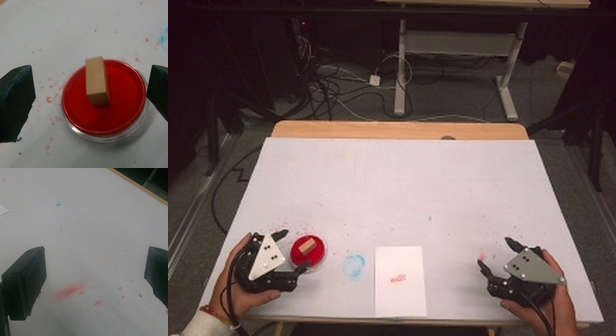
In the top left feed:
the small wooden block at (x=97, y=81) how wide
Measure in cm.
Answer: 1.5 centimeters.
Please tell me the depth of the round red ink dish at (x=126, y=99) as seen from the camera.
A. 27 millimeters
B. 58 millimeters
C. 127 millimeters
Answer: C. 127 millimeters
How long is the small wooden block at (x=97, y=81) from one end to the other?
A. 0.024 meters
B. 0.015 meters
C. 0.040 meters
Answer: C. 0.040 meters
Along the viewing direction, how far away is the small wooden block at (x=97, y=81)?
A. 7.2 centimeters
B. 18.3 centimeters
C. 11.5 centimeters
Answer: C. 11.5 centimeters
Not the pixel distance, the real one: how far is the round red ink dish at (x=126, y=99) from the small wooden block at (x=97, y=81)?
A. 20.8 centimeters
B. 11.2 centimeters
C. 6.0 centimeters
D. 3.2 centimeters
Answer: D. 3.2 centimeters
